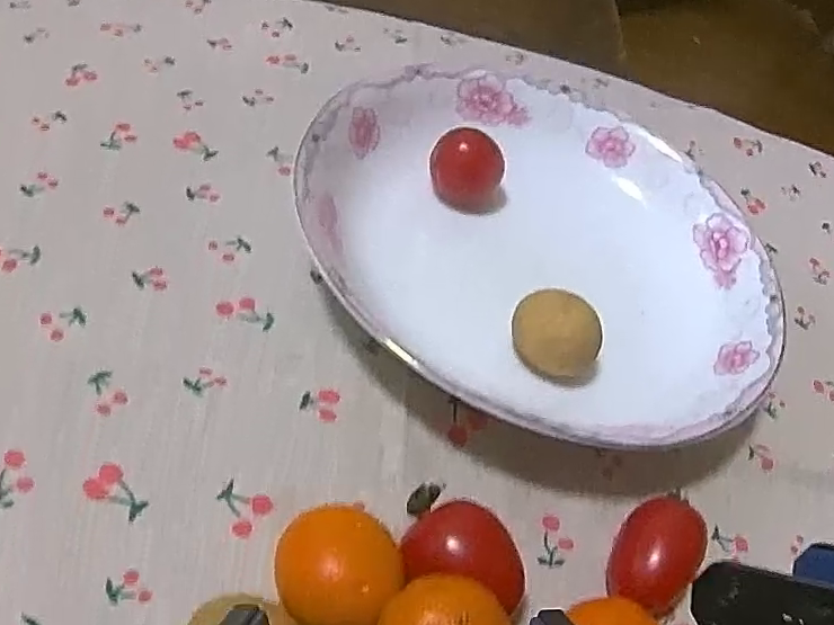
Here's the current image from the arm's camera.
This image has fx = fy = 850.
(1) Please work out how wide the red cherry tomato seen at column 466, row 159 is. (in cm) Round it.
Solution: 3
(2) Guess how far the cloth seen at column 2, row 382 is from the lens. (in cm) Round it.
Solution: 23
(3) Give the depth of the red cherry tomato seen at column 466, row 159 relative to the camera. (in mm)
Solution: 302
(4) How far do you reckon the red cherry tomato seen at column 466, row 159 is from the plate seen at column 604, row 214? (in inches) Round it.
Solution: 3
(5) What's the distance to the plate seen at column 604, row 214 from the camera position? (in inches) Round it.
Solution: 13
